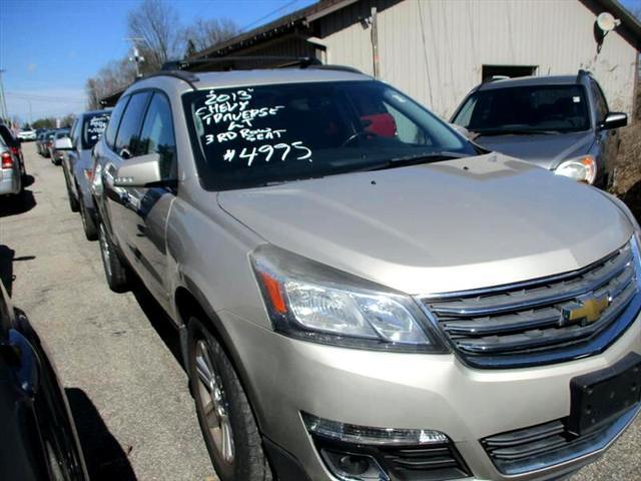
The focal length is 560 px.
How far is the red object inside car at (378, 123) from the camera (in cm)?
338.5
